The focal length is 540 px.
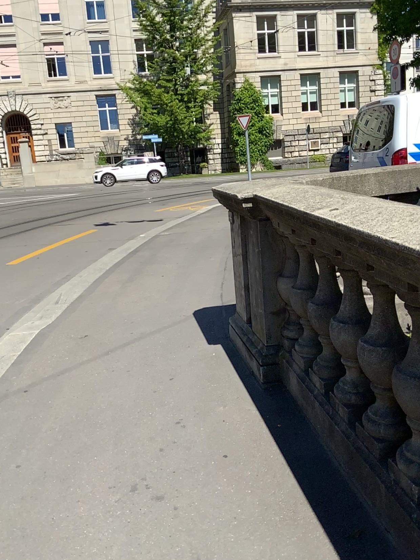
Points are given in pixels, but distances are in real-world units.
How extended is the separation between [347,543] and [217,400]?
118 cm

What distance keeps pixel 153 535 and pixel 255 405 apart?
99 cm

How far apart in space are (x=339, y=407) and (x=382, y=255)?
0.94 m

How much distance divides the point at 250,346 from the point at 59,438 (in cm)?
115

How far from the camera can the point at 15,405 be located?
3074 mm

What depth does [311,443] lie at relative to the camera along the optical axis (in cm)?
240

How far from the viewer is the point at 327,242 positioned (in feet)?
6.84

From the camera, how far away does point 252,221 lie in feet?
9.45

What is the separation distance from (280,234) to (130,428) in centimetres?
120

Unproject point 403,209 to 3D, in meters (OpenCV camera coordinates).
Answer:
(0.61, -0.22, 1.68)

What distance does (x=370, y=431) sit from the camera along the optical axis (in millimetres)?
2004

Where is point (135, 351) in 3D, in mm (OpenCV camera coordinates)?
(-494, 478, 3651)

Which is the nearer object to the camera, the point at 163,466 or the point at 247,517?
the point at 247,517

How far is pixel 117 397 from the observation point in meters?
3.03

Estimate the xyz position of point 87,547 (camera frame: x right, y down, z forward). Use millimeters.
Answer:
(-428, 937, 1940)

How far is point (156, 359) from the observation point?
11.5 ft

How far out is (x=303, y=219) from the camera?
2165mm

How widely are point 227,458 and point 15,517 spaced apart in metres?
0.87

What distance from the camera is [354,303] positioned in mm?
2104
